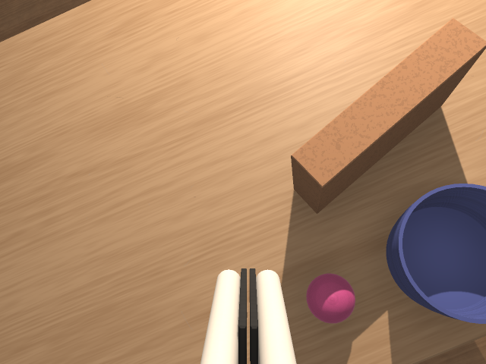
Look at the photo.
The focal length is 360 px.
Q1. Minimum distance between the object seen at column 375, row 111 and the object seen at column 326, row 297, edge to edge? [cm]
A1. 6.0 cm.

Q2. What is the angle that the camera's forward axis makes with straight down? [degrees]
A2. 18 degrees.

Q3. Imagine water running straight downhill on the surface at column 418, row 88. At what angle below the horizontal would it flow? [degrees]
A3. 0 degrees.

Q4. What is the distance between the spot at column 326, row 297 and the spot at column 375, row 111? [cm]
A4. 15.7 cm.

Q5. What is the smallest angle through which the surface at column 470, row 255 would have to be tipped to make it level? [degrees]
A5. 0 degrees.

